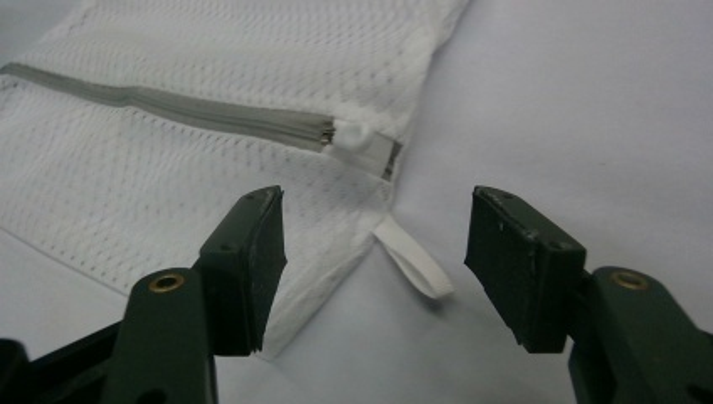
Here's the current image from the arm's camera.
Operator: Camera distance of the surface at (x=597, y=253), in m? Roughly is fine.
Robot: 0.12 metres
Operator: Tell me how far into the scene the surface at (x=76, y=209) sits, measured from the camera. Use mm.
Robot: 173 millimetres
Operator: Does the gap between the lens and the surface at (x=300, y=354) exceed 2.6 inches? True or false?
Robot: true
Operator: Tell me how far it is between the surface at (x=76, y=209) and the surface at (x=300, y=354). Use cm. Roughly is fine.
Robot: 14 centimetres
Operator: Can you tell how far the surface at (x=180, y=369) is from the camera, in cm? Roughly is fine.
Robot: 5 centimetres
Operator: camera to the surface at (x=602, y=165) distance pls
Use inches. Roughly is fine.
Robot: 5 inches
